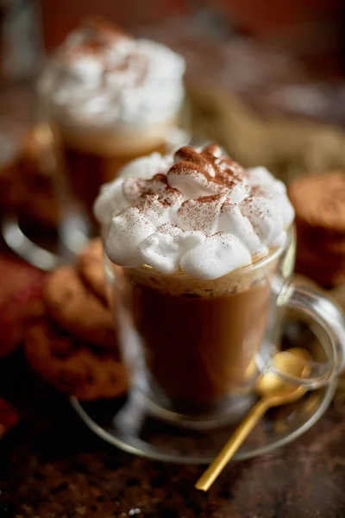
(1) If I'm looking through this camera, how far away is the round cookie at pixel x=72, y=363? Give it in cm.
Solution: 50.4 centimeters from the camera.
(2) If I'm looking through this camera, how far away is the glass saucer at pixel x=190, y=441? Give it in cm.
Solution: 49.3 centimeters from the camera.
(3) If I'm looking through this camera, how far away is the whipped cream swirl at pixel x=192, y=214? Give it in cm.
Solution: 44.8 centimeters from the camera.
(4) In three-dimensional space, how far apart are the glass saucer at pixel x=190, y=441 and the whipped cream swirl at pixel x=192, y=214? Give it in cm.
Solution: About 11.4 centimeters, straight-line.
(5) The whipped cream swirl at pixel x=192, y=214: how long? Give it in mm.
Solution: My estimate is 85 millimeters.
